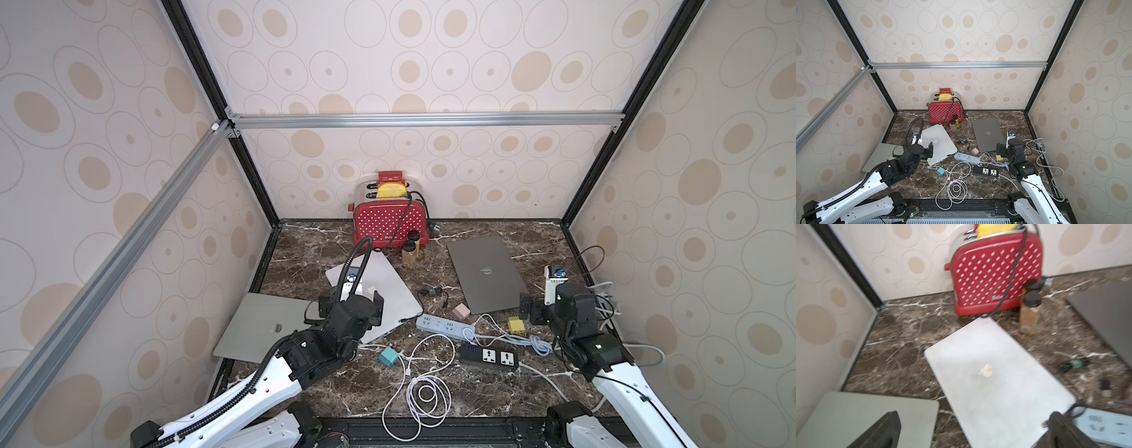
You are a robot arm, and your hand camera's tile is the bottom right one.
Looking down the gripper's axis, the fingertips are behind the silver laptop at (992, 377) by 204 millimeters.
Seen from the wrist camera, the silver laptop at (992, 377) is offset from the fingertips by 46 millimeters to the right.
